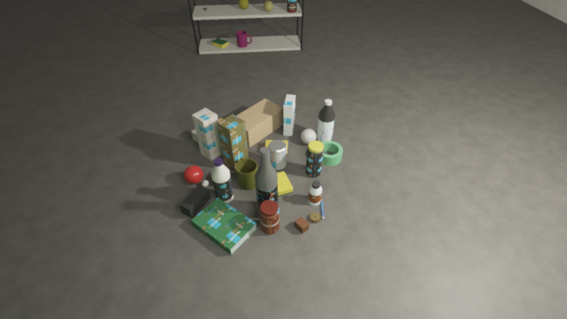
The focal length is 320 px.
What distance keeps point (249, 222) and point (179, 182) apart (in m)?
0.373

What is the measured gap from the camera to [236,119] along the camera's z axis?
1235mm

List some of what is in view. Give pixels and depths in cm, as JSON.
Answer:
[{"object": "bottle", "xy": [266, 180], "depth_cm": 103.3}, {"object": "mug", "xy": [246, 178], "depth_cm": 121.9}, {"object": "block", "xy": [301, 225], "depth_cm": 110.5}, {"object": "jar", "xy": [314, 159], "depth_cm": 123.6}]

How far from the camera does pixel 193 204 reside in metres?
1.148

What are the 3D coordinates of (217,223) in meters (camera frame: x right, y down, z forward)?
(-0.228, 0.220, 1.109)

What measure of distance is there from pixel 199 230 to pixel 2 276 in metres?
0.609

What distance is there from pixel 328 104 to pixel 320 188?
376 mm

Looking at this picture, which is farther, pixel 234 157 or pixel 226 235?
pixel 234 157

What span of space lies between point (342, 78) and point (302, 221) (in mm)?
1080

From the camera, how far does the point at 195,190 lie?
119.5 cm

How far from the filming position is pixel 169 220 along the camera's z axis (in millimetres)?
1159

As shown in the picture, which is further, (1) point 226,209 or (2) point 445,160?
(2) point 445,160

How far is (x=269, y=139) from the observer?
1.489m

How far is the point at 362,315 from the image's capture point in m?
0.922

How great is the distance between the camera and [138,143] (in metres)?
1.467

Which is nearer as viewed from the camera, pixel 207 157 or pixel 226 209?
pixel 226 209

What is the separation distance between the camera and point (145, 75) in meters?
1.914

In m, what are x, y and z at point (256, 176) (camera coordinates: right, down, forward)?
(-0.088, 0.055, 1.048)
